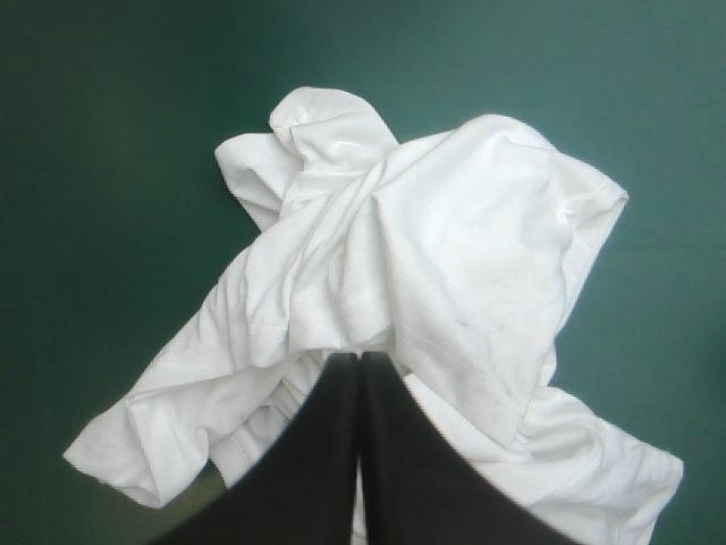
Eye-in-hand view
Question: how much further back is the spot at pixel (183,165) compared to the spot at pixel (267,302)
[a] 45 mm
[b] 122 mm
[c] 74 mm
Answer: [c]

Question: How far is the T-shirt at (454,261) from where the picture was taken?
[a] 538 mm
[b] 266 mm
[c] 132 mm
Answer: [b]

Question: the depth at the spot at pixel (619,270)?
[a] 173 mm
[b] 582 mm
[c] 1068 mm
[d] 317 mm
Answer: [d]

